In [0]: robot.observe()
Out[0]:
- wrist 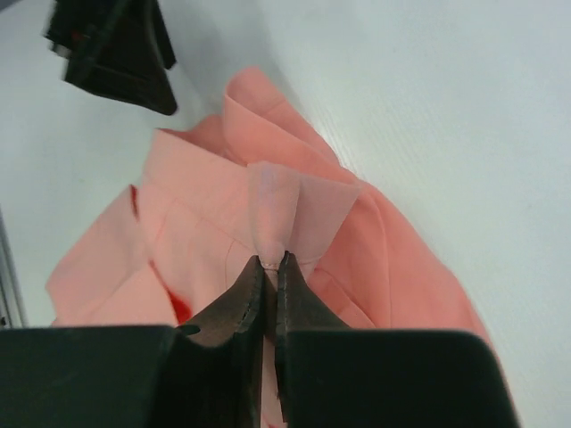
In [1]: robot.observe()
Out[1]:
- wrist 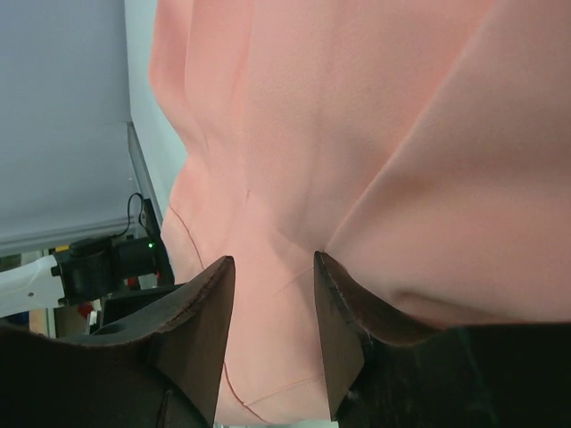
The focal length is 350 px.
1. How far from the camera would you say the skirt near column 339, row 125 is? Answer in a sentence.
The depth of the skirt near column 339, row 125 is 14.2 centimeters.
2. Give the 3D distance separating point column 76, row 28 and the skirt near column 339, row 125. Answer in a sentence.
Going straight from point column 76, row 28 to the skirt near column 339, row 125 covers 63.9 centimeters.
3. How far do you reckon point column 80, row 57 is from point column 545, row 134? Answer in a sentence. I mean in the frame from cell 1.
The estimated distance from point column 545, row 134 to point column 80, row 57 is 72.9 centimeters.
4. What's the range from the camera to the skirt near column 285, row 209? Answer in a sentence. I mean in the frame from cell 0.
Relative to the camera, the skirt near column 285, row 209 sits at a depth of 13.9 centimeters.
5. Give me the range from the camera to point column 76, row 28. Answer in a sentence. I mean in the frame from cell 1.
Point column 76, row 28 lies at roughly 59.3 centimeters from the camera.
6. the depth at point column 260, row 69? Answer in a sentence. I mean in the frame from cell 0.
From where the picture was taken, point column 260, row 69 is about 33.7 centimeters away.
